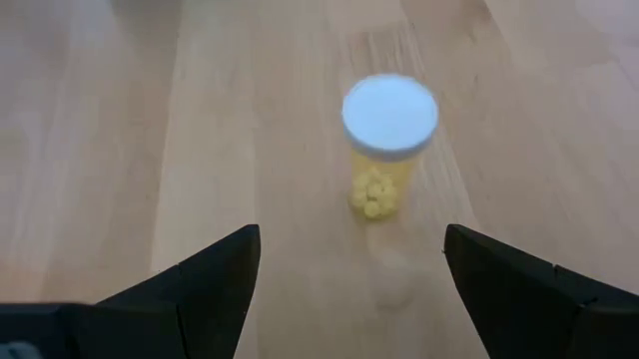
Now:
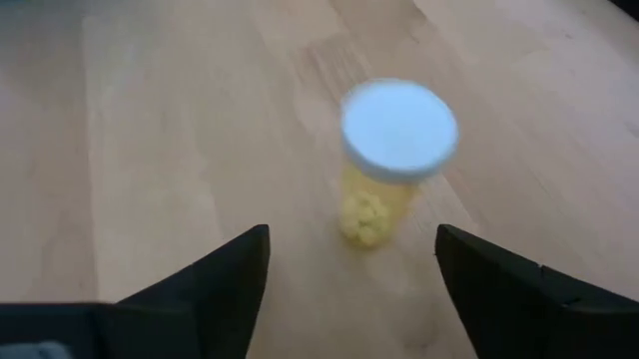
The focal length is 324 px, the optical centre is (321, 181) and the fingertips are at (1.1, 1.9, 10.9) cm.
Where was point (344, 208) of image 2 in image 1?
[356, 182]
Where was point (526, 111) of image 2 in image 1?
[566, 121]
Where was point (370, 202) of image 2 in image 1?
[380, 181]
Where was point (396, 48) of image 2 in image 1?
[452, 44]
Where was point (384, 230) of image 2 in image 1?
[389, 206]
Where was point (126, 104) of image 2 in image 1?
[204, 64]
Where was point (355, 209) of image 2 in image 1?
[366, 185]
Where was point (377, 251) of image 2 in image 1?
[380, 223]
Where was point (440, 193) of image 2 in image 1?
[451, 183]
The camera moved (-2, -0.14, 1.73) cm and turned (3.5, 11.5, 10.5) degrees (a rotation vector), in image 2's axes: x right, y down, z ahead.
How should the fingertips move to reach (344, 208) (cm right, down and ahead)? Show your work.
Same point in image 1: (356, 182)
Lens distortion: small
Corrected for the turn = (356, 182) rotated by (-3.5, -11.5, -10.5) degrees = (293, 201)
Shift in x = 293 - 344 = -51 px
Pixels from centre = 293 - 321 = -28 px
Depth = (focal length * move right - pixels from centre * move ahead) / shift = (324 * (-2) - (-28) * 1.73) / (-51) = (-648 - (-48.44)) / (-51) = -599.56 / (-51) = 11.8 cm
Right of the camera = (x - centre x) * depth / focal length = (344 - 321) * 11.8 / 324 = 0.8 cm
Down from the camera = (y - centre y) * depth / focal length = (208 - 181) * 11.8 / 324 = 1.0 cm
From the fingertips = (right, down, depth) - fingertips = (0.8, 1.0, 11.8) - (1.1, 1.9, 10.9) = (-0.3, -0.9, 0.9) cm
Would closing now pinch that exact spot? maybe
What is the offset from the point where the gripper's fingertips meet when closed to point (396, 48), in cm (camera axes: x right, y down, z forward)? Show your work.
Same point in image 1: (452, 44)
Lens distortion: small
Corrected for the turn = (452, 44) rotated by (-3.5, -11.5, -10.5) degrees = (356, 59)
Shift in x = 356 - 396 = -40 px
Pixels from centre = 356 - 321 = 35 px
Depth = (focal length * move right - pixels from centre * move ahead) / shift = (324 * (-2) - 35 * 1.73) / (-40) = (-648 - 60.55) / (-40) = -708.55 / (-40) = 17.7 cm
Right of the camera = (x - centre x) * depth / focal length = (396 - 321) * 17.7 / 324 = 4.1 cm
Down from the camera = (y - centre y) * depth / focal length = (48 - 181) * 17.7 / 324 = -7.3 cm
From the fingertips = (right, down, depth) - fingertips = (4.1, -7.3, 17.7) - (1.1, 1.9, 10.9) = (3.0, -9.2, 6.8) cm
Would closing now pinch that exact spot? no
